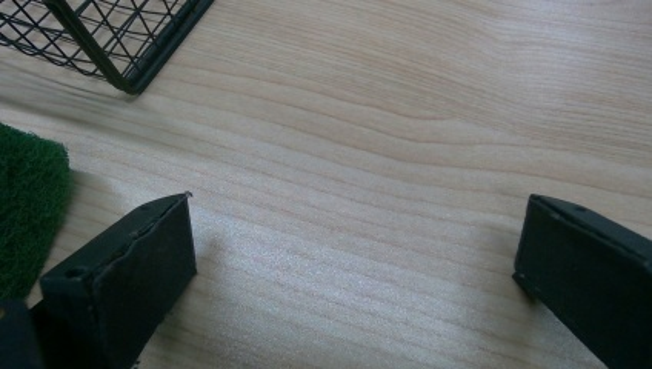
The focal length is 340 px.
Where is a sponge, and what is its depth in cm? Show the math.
Position in the image: (34, 171)
Endpoints: (36, 136), (36, 279)
Span in pixels = 279 − 136 = 143 px
True span ≈ 4.0 cm
Distance = focal length × true span ÷ span in pixels = 340 × 4.0 ÷ 143 = 9.5 cm
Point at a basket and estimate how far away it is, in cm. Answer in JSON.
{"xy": [111, 39], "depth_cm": 13.1}
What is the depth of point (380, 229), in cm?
10.1
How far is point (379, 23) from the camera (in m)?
0.142
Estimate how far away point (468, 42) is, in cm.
13.7
